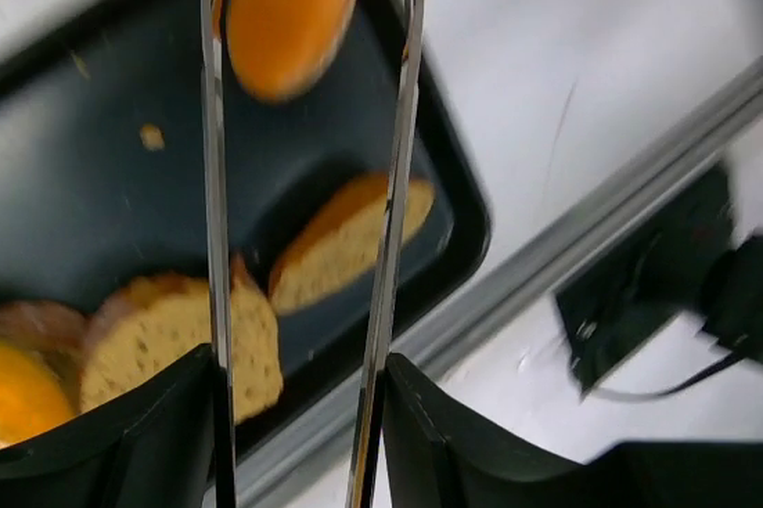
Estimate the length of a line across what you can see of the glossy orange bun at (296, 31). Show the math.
Actual span: about 5.3 cm
Edge pixels: (227, 31), (345, 31)
Apparent span = 345 - 227 = 118 px
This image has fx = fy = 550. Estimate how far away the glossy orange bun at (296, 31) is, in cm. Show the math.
Distance from the camera = focal length * actual span / apparent span = 550 * 5.3 / 118 = 24.7 cm
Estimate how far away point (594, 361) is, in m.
0.46
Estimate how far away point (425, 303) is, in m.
0.35
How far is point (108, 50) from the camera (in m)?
0.25
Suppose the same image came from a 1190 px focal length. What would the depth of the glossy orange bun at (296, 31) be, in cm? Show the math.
Distance from the camera = focal length * actual span / apparent span = 1190 * 5.3 / 118 = 53.4 cm
